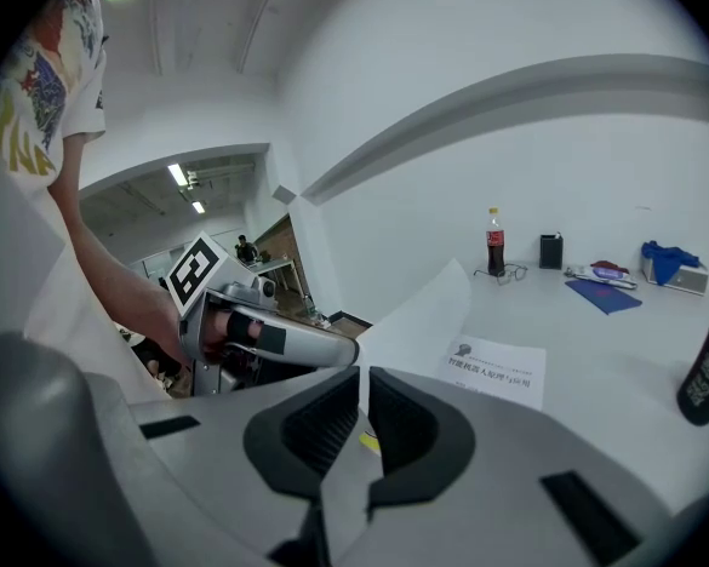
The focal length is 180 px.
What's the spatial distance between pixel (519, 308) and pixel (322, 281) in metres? 1.86
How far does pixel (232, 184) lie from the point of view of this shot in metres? 4.12
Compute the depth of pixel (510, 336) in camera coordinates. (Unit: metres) 0.29
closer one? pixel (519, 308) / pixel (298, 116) pixel (519, 308)
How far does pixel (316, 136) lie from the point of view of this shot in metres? 1.23
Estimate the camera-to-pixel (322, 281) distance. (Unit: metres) 2.06
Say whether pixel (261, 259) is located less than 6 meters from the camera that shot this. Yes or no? Yes.
